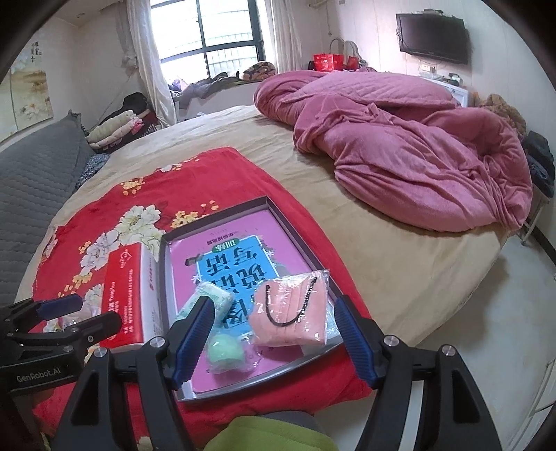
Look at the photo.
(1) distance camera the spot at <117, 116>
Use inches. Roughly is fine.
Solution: 51 inches.
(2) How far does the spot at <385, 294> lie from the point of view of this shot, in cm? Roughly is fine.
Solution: 27 centimeters.
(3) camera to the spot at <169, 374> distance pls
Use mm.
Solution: 62 millimeters.
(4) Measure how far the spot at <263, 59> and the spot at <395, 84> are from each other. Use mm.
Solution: 3331 millimeters.
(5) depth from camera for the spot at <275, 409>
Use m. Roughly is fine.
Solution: 0.19 meters.
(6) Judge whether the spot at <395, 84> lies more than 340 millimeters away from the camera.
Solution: Yes.
